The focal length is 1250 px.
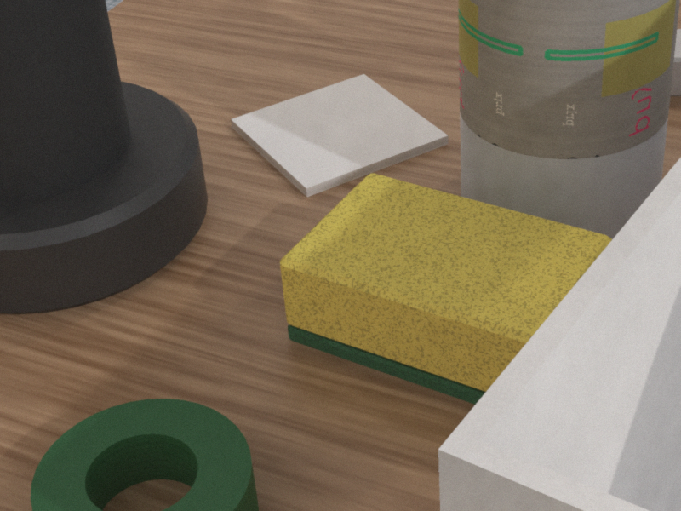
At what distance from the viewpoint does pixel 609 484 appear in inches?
11.51

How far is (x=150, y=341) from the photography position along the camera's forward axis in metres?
0.43

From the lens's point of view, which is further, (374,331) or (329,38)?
(329,38)

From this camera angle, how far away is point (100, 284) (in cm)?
44.4

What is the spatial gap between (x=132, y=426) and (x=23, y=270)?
3.56 inches

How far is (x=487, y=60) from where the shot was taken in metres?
0.43

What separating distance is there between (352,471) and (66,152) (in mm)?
156

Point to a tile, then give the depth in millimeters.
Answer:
(338, 134), 527 millimeters

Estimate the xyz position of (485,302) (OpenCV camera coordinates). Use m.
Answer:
(0.044, 0.014, 0.381)

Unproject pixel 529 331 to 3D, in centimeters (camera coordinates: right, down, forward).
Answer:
(5.6, 2.2, 36.9)

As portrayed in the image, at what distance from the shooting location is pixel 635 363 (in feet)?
0.92

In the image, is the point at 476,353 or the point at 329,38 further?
the point at 329,38

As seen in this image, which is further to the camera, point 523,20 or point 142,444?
point 523,20

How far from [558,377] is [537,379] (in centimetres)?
1.1

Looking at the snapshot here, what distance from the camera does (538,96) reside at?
0.42m

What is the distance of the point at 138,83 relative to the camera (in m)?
0.58

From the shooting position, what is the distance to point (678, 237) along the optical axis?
0.918ft

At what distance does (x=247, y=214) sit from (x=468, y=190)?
0.09 meters
